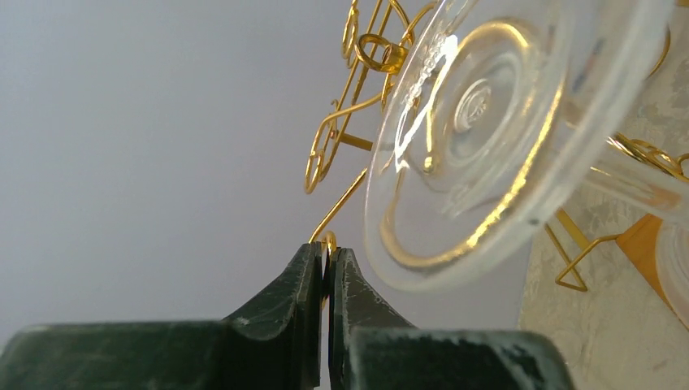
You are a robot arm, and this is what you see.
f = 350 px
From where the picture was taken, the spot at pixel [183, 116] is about 451mm away.
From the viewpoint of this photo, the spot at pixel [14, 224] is 399mm away.
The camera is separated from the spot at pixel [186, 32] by 465mm.
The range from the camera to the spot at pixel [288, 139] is 471mm.
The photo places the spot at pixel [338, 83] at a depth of 495mm.
